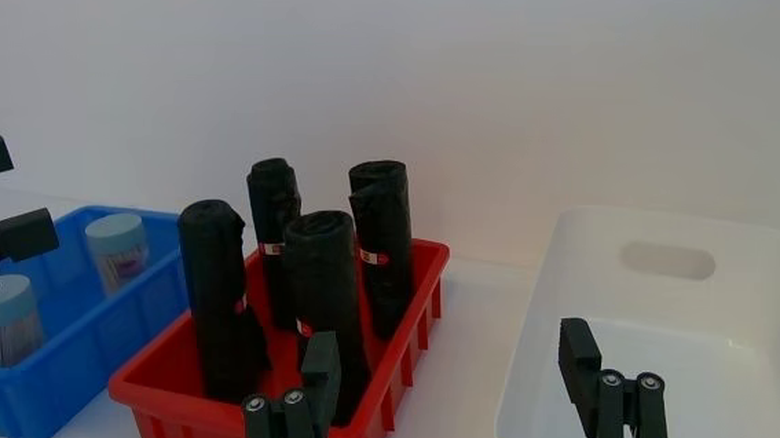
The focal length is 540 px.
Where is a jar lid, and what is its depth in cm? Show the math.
Location: (18, 303)
Endpoints: (17, 274), (17, 320)
Span in pixels = 320 - 274 = 46 px
True span ≈ 3.7 cm
Depth = focal length * true span / span in pixels = 540 * 3.7 / 46 = 43.4 cm
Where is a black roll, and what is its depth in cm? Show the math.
Location: (233, 347)
Endpoints: (191, 306), (244, 297)
Span in pixels = sqrt((244 - 191)^2 + (306 - 297)^2) = 54 px
True span ≈ 3.6 cm
Depth = focal length * true span / span in pixels = 540 * 3.6 / 54 = 36.0 cm
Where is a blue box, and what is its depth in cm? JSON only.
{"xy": [95, 331], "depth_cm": 42.1}
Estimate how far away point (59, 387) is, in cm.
39.5
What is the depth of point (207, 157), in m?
0.68
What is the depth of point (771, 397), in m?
0.41
